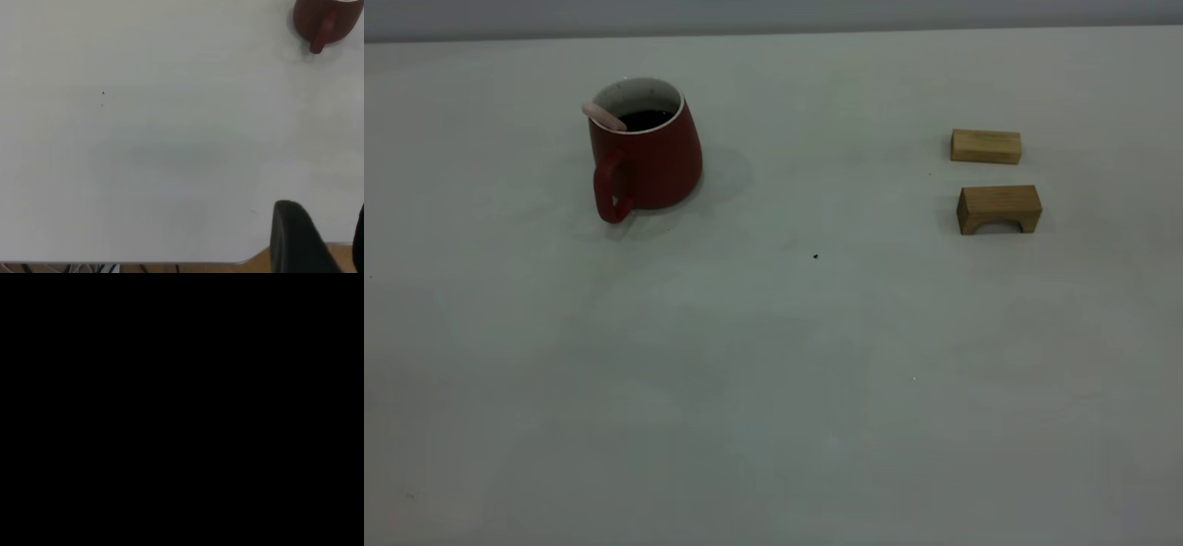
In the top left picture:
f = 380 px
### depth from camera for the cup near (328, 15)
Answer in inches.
20.6 inches

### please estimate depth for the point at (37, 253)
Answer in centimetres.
44.0 centimetres

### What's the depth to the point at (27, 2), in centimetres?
60.4 centimetres

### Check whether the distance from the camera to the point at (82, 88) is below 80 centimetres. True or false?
True

